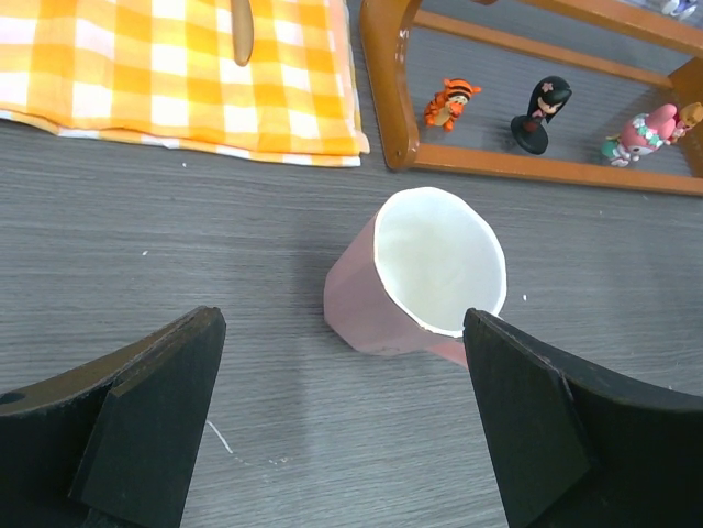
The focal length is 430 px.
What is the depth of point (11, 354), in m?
0.231
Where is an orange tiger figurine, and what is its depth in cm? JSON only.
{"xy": [445, 109], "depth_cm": 36.4}
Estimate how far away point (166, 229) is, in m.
0.286
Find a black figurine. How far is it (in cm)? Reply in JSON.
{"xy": [550, 94], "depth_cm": 39.5}
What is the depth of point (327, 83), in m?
0.377
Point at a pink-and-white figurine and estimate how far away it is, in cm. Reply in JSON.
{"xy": [645, 132], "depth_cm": 43.6}
